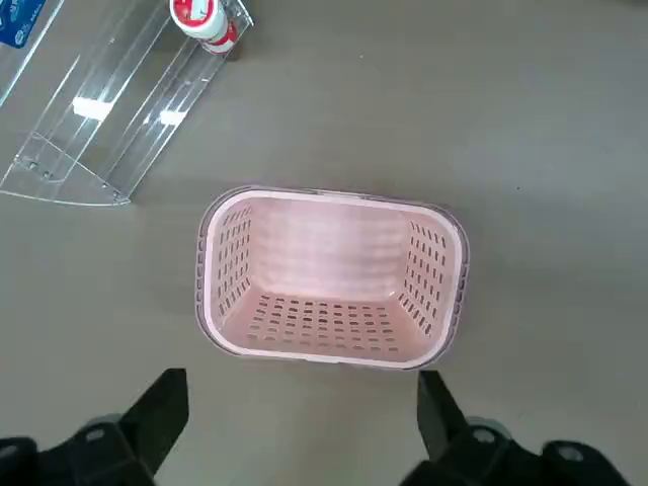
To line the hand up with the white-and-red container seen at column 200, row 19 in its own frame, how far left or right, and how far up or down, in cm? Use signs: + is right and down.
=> -13.4, -26.5
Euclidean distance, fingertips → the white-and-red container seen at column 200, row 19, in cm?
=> 42.5
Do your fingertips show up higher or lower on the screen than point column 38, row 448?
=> higher
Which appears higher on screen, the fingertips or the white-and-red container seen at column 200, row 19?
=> the white-and-red container seen at column 200, row 19
